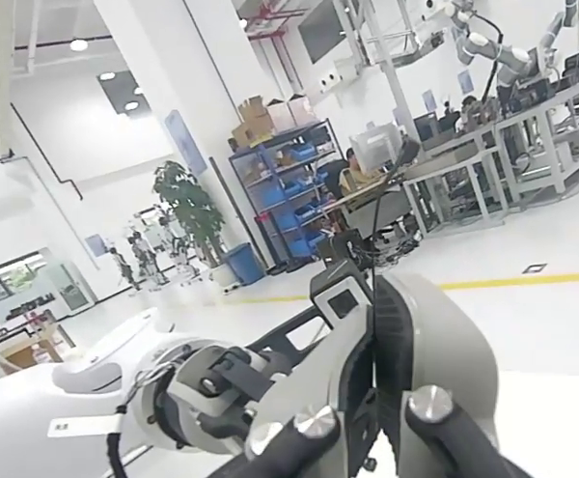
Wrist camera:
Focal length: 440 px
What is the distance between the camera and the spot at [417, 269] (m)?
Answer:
3.48
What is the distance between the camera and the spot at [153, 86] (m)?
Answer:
5.38
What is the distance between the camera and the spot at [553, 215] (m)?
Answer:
3.12
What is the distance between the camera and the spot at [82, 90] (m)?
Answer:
7.33
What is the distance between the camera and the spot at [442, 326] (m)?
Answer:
0.09
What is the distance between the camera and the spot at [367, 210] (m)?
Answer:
4.24
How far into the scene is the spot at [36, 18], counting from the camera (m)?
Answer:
6.43
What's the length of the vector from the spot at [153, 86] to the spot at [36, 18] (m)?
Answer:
2.12
